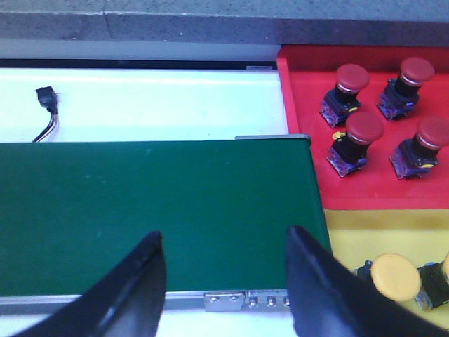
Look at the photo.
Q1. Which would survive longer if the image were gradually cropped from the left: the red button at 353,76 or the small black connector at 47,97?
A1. The red button.

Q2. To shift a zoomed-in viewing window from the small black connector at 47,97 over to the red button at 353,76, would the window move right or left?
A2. Right.

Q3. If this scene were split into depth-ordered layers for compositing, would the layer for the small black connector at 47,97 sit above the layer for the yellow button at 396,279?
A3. No.

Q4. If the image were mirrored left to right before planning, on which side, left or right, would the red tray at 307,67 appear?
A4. Left.

